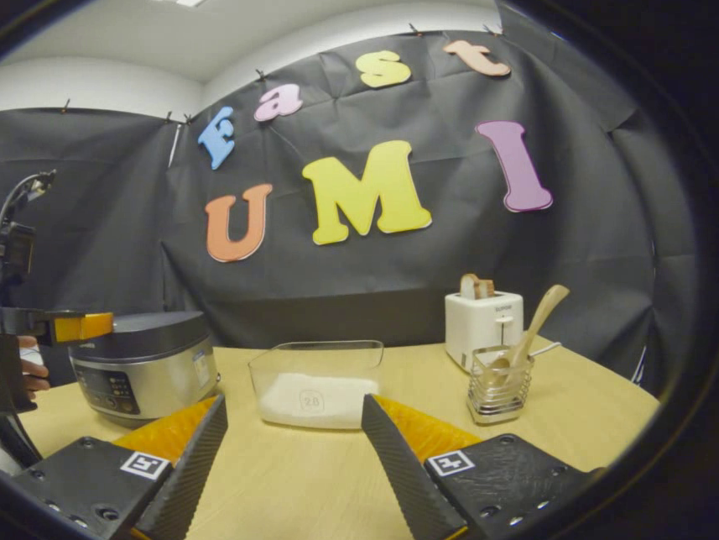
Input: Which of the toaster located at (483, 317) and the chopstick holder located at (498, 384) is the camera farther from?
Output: Of the toaster located at (483, 317) and the chopstick holder located at (498, 384), the camera is farther from the toaster.
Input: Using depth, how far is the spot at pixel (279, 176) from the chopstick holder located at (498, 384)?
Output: The direct distance between the spot at pixel (279, 176) and the chopstick holder located at (498, 384) works out to 944 mm.
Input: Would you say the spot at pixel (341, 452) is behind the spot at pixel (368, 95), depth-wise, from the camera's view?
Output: No.
